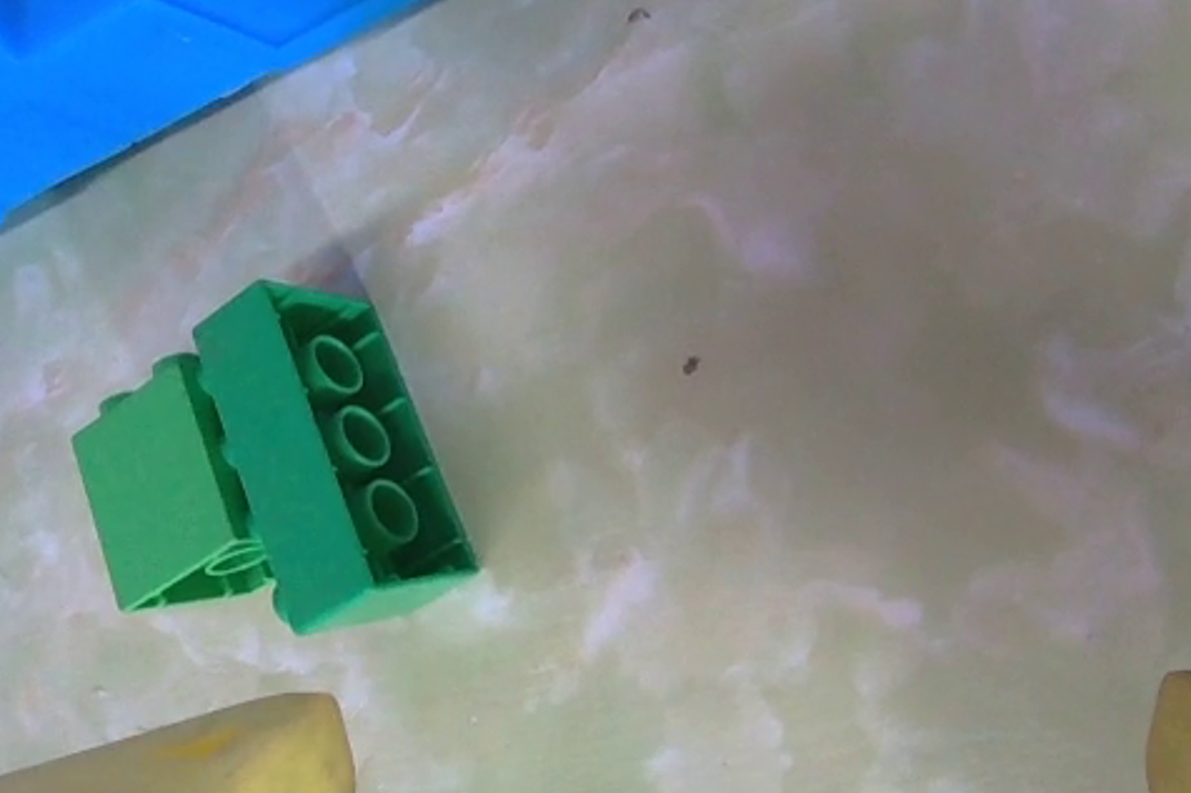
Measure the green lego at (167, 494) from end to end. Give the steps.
Real size ≈ 4.3 cm
Edge pixels: (137, 390), (197, 599)
Size in pixels = √((197 - 137)² + (599 - 390)²) = 217 px
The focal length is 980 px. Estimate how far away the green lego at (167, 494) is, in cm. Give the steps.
Distance = focal length · real size / size in pixels = 980 · 4.3 / 217 = 19.4 cm
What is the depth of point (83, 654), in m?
0.230
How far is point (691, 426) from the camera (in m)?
0.182
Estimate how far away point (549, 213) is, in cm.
19.8
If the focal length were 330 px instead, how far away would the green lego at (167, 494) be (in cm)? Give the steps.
Distance = focal length · real size / size in pixels = 330 · 4.3 / 217 = 6.5 cm
